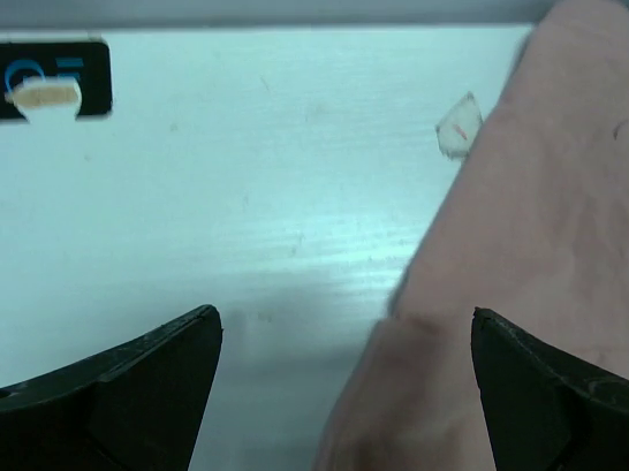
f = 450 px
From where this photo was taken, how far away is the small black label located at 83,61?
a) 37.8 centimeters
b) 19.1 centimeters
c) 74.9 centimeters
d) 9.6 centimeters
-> b)
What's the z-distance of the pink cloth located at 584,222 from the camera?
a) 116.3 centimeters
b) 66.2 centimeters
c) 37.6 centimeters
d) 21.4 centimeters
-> d)
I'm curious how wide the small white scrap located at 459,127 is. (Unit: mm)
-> 18 millimeters
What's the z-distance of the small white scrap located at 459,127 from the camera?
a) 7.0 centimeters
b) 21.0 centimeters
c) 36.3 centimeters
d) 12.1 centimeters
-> b)
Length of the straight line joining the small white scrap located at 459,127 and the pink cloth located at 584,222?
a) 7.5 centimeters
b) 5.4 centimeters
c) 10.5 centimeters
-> a)
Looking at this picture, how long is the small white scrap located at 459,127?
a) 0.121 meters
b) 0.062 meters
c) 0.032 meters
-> c)
